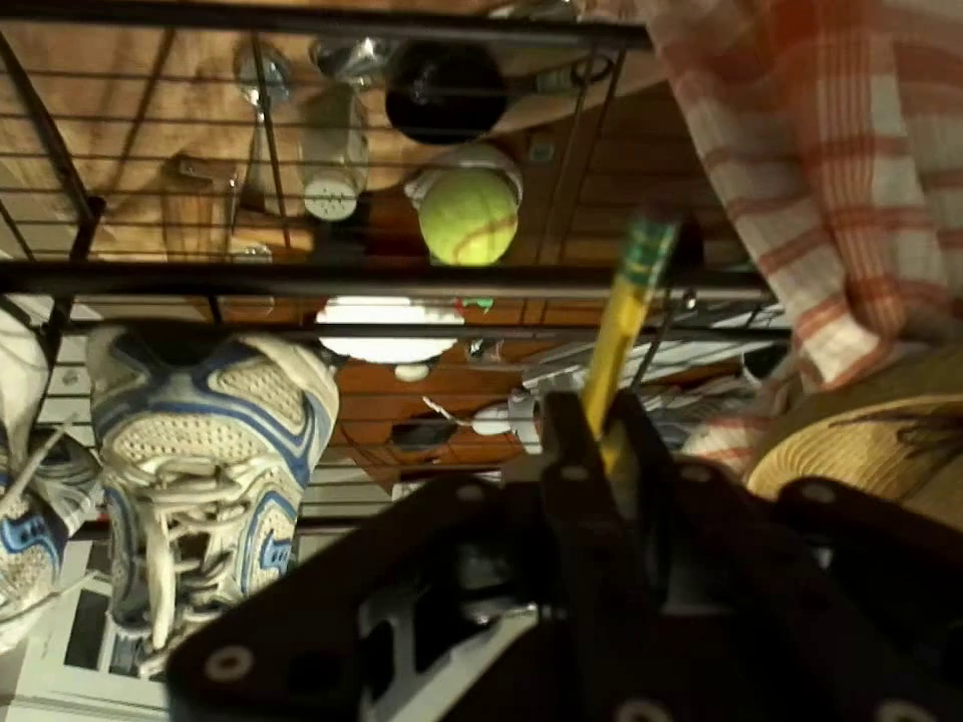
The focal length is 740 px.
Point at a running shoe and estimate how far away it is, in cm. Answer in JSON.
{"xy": [215, 414], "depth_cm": 27.6}
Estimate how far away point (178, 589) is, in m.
0.34
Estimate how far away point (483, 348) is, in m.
0.89
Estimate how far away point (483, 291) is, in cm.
30.7
